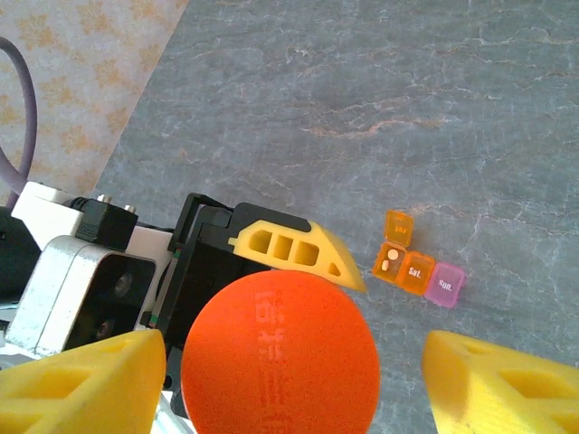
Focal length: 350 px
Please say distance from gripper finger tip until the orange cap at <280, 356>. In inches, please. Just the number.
0.3
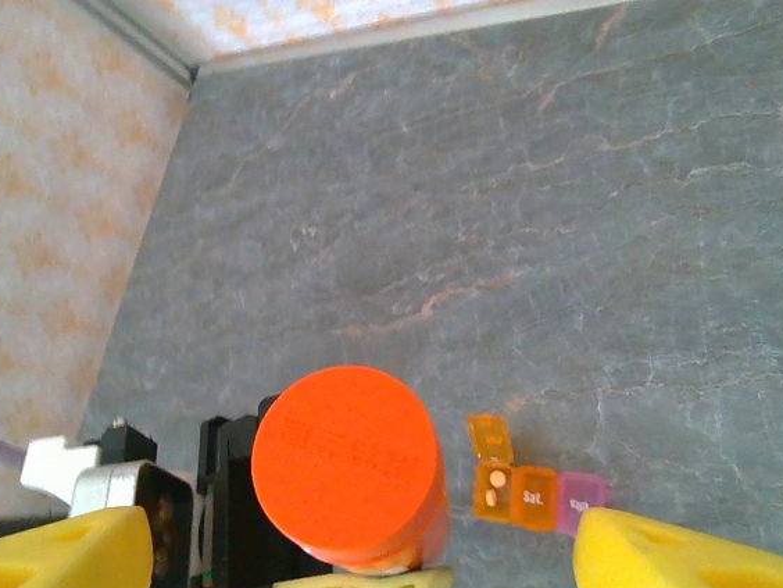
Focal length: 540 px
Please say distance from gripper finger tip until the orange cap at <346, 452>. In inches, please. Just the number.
1.9
